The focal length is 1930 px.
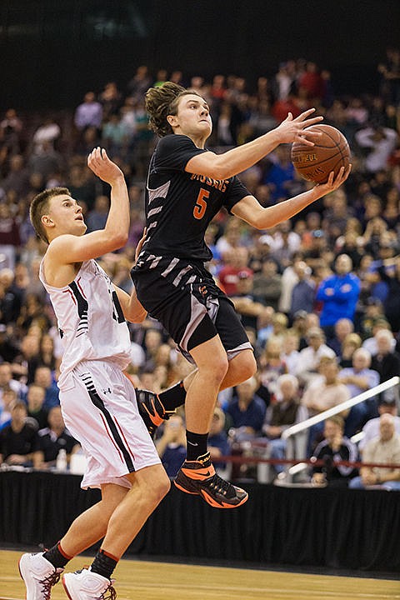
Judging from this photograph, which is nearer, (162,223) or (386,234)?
(162,223)

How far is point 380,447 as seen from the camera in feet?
58.9

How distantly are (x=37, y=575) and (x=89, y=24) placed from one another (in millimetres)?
29250

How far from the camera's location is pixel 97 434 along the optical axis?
912 centimetres

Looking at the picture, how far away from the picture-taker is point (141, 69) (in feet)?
116

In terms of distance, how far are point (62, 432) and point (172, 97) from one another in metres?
10.1

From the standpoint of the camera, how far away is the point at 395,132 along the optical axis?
28.3 meters

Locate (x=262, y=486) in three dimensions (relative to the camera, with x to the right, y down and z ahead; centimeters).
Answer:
(56, 165, 1703)

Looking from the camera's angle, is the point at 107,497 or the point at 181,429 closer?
the point at 107,497

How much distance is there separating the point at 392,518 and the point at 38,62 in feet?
76.1

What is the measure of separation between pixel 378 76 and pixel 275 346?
42.6 feet

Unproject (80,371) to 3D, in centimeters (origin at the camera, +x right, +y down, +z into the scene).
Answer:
(-58, 34, 927)

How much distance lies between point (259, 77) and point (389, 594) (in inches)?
892

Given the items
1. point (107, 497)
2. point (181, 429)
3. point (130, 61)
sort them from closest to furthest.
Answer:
point (107, 497) → point (181, 429) → point (130, 61)

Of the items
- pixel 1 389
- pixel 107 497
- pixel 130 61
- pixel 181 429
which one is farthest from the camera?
pixel 130 61

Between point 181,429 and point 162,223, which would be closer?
point 162,223

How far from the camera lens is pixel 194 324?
31.1 ft

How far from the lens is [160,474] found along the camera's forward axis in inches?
357

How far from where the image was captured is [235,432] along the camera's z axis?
64.0 feet

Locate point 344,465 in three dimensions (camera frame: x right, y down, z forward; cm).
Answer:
(129, 147, 1712)

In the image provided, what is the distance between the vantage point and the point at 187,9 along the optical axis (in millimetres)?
36562

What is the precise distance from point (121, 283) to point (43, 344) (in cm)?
175

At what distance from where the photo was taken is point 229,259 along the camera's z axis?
24422 mm
